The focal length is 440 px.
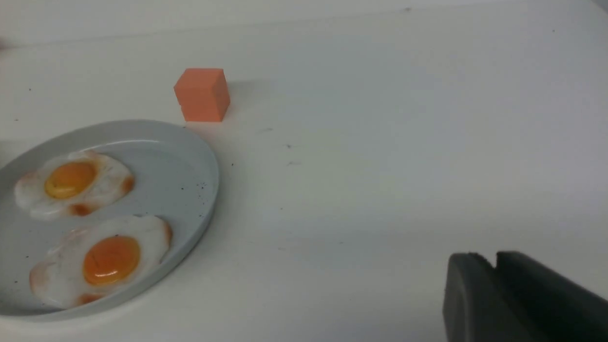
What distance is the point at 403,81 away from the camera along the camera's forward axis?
42.9 cm

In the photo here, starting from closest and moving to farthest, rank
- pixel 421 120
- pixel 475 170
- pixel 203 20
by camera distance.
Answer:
1. pixel 475 170
2. pixel 421 120
3. pixel 203 20

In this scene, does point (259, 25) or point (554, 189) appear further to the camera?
point (259, 25)

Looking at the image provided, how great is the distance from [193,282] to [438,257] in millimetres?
155

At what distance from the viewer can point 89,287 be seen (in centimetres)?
27.6

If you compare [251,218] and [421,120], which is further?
[421,120]

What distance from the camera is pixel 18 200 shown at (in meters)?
0.338

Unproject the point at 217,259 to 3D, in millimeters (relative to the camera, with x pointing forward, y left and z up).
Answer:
(292, 57, -58)

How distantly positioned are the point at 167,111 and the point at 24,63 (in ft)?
0.766

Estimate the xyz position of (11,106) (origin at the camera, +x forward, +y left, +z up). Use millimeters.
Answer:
(459, 298, 66)

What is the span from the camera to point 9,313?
0.868 ft

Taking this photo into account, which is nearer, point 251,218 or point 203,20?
point 251,218

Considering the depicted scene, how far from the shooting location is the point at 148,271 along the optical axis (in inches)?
11.00

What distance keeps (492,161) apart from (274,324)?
0.668 ft

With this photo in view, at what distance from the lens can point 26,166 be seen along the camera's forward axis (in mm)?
362

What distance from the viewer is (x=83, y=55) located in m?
0.528

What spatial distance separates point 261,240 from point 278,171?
69mm

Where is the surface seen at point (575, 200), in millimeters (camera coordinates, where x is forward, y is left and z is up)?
(300, -185, -20)

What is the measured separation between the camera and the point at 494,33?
47.9cm

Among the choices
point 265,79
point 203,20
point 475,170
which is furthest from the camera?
point 203,20

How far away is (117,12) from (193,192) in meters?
0.319

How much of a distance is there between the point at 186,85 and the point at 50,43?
288 millimetres

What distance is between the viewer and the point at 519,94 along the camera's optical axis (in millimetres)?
394
